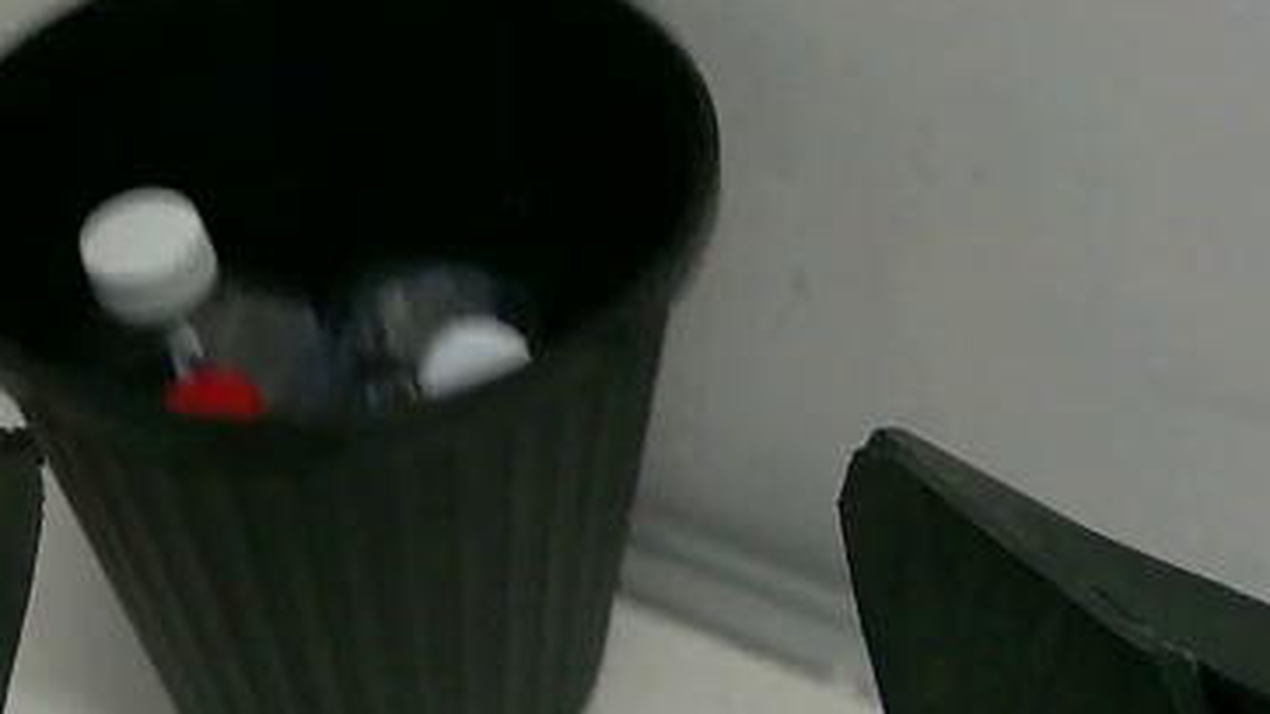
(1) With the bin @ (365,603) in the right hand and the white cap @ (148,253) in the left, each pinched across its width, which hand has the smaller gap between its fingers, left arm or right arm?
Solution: left arm
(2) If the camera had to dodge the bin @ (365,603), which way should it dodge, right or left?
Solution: right
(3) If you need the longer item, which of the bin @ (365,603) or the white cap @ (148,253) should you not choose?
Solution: the white cap
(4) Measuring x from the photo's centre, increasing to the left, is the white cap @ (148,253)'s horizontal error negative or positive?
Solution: positive
